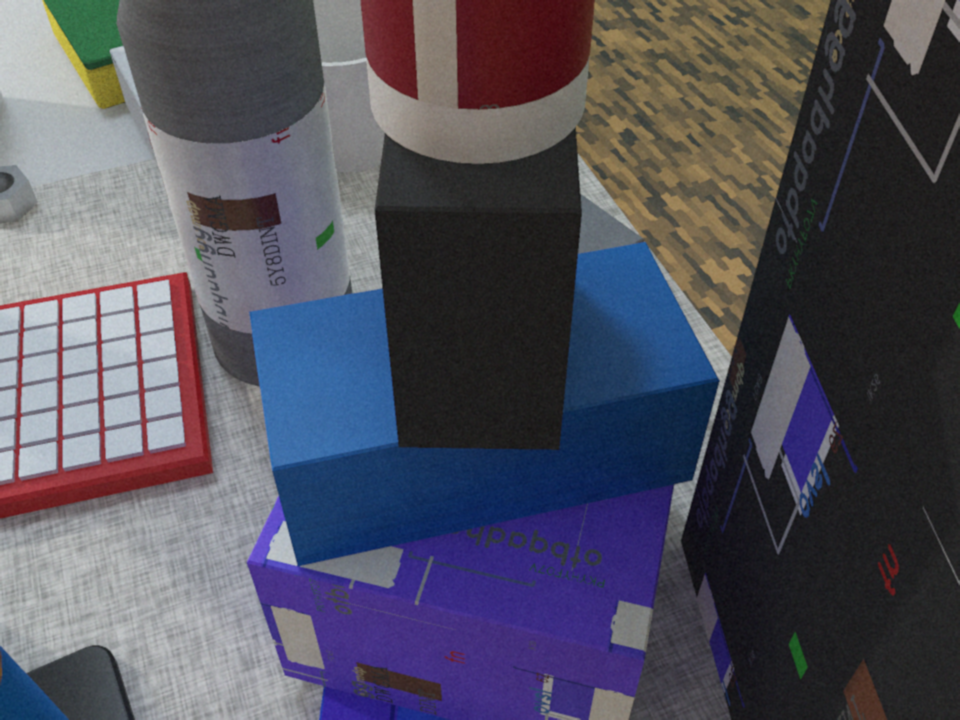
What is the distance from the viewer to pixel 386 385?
31.3cm

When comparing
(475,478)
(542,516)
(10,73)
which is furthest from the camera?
(10,73)

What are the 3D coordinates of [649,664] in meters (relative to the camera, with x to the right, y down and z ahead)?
(0.069, 0.124, 0.416)

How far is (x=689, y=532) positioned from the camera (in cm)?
43.7

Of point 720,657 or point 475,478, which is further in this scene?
point 720,657

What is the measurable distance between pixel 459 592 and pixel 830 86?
186 millimetres

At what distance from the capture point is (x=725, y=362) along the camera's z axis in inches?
20.65

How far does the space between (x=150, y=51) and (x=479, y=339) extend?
0.200 metres

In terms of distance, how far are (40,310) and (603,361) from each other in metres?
0.338

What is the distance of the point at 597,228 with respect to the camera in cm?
55.4

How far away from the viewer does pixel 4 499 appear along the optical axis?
1.488 feet

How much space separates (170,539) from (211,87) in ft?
0.656

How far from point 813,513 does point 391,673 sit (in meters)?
0.164

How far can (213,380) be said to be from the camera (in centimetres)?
51.7

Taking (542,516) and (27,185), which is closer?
(542,516)

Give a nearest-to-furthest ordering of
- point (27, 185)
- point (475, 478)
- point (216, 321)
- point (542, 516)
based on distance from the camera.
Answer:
point (475, 478)
point (542, 516)
point (216, 321)
point (27, 185)

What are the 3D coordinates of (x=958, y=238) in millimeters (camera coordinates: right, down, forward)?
(98, -25, 210)

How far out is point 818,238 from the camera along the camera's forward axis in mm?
278

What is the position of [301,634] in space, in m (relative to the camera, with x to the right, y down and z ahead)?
(-0.064, 0.099, 0.367)

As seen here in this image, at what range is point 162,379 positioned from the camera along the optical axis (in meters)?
0.495

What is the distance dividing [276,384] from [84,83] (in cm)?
47.1

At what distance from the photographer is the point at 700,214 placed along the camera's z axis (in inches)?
79.40

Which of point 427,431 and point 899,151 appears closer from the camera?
point 899,151
